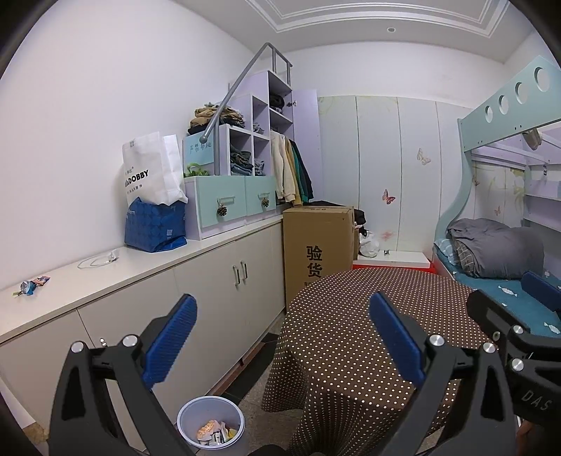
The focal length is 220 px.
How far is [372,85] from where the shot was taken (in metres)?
1.57

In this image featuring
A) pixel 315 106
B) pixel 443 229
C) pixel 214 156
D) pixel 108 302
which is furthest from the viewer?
pixel 315 106

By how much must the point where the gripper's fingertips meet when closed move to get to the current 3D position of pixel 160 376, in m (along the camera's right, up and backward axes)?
(-0.050, -0.024, 0.066)

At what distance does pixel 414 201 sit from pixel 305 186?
1.01 meters

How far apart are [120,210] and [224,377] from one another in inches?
40.17

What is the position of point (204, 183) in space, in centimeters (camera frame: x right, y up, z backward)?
(-36.0, 23.5, -93.3)

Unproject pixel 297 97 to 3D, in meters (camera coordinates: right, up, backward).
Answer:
(0.153, 1.338, -1.801)

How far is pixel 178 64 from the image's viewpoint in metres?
0.99

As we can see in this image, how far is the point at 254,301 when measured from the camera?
1.20 metres

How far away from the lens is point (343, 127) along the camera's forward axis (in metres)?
1.78

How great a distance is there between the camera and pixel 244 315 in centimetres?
111.1

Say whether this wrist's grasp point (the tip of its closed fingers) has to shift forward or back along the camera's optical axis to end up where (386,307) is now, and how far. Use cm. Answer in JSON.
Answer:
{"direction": "back", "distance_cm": 3.8}

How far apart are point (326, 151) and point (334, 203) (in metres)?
0.51

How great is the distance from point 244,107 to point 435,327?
1501mm

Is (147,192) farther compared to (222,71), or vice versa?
(222,71)

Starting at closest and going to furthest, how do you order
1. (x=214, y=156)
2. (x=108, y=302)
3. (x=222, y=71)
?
1. (x=108, y=302)
2. (x=214, y=156)
3. (x=222, y=71)

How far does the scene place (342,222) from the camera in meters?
1.29

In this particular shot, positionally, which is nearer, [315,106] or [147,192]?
[147,192]

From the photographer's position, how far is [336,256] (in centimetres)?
135.3

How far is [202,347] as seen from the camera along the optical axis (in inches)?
31.53

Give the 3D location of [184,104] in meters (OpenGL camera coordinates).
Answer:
(-0.650, 0.865, -1.131)

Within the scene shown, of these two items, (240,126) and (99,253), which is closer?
(99,253)

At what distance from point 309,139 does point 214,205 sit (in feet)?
4.21

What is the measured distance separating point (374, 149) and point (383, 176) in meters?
0.26

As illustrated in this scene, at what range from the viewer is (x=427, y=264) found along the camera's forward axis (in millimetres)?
1441

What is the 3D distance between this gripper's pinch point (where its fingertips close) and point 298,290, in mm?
1428

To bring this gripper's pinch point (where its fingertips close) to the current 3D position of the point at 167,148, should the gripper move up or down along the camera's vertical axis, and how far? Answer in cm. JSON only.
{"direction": "up", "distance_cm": 40.6}
